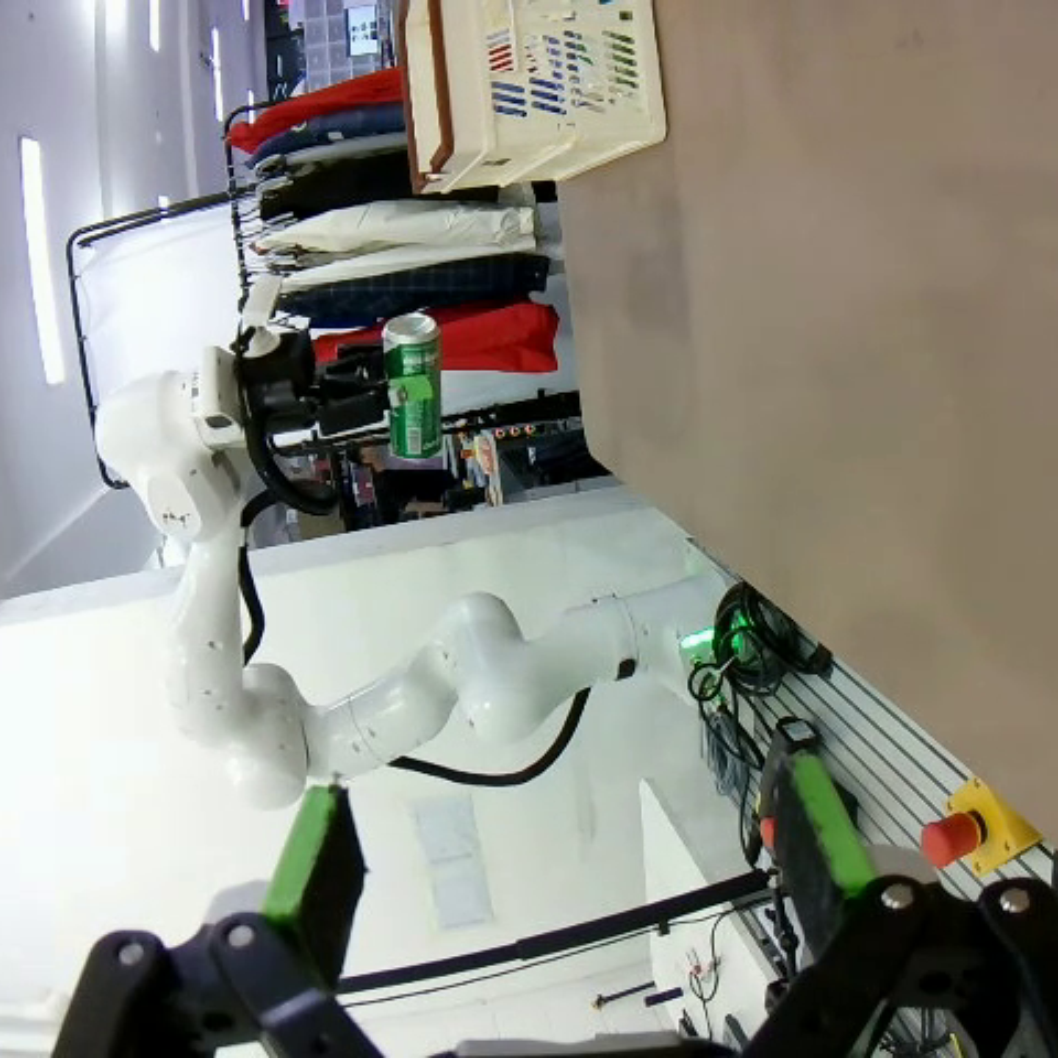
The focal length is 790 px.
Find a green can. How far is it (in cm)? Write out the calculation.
Pixel: (411, 336)
Edges: (410, 314), (413, 457)
Span in pixels = √((413 − 410)² + (457 − 314)²) = 143 px
Physical span ≈ 13.3 cm
Depth = focal length × physical span ÷ span in pixels = 790 × 13.3 ÷ 143 = 73.5 cm
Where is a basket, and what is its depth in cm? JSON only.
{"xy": [527, 89], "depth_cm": 61.8}
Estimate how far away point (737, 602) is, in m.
1.006
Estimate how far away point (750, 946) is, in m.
0.985
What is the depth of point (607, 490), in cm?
246.4
